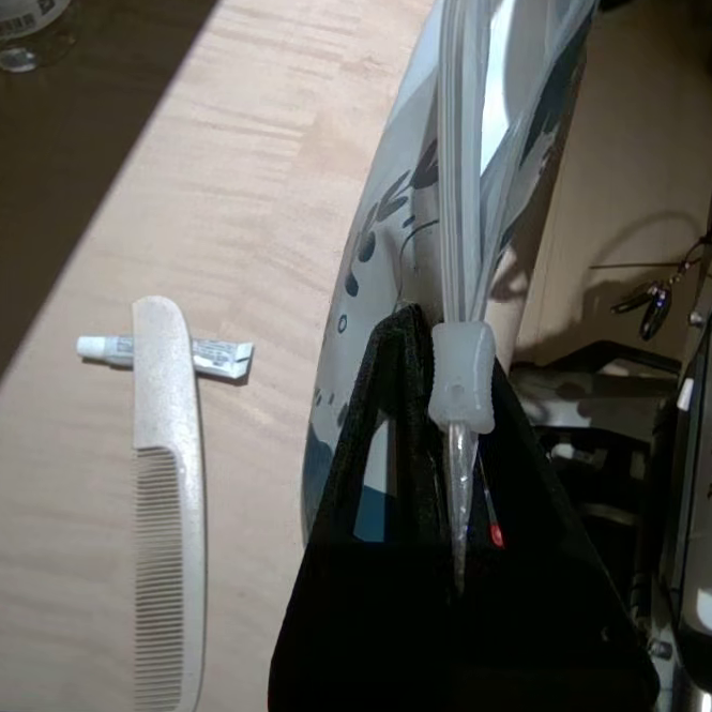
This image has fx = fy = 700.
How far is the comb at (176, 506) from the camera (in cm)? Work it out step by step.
True size ~ 2.9 cm
Opposite edges: (134, 507), (204, 506)
Apparent size = sqrt((204 - 134)**2 + (507 - 506)**2) = 70 px
Depth = focal length * true size / apparent size = 700 * 2.9 / 70 = 29.0 cm
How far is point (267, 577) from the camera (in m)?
0.275
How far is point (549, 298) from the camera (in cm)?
123.6
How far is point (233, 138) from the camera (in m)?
0.354
